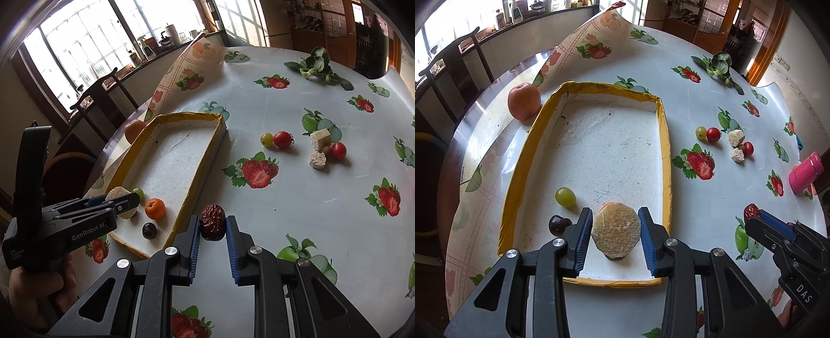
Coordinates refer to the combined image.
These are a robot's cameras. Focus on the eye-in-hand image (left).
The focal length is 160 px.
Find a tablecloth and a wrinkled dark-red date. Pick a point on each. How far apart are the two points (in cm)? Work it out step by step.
Tablecloth: at (298, 195), depth ≈ 21.2 cm
Wrinkled dark-red date: at (213, 222), depth ≈ 11.1 cm
Difference in the image plane ≈ 12.8 cm
Depth difference = 21.2 − 11.1 = 10.1 cm
Total distance = √(difference in the image plane² + depth difference²) = √(12.8² + 10.1²) = 16.3 cm
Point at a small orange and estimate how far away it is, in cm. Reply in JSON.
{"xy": [155, 208], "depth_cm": 24.2}
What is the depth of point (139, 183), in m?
0.32
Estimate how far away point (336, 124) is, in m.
0.24
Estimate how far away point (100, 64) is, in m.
0.85
